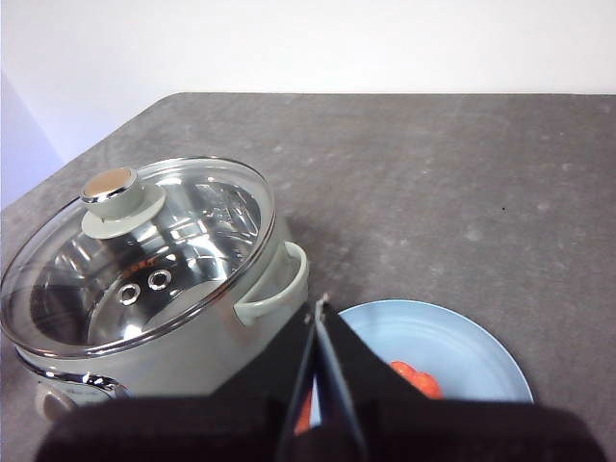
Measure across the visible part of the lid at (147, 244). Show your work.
Real size: about 23.4 cm
Endpoints: (35, 353), (234, 162)
Size in pixels = sqrt((234 - 35)^2 + (353 - 162)^2) = 276 px
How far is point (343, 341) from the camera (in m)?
0.10
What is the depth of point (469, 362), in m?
0.36
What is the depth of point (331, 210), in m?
0.57
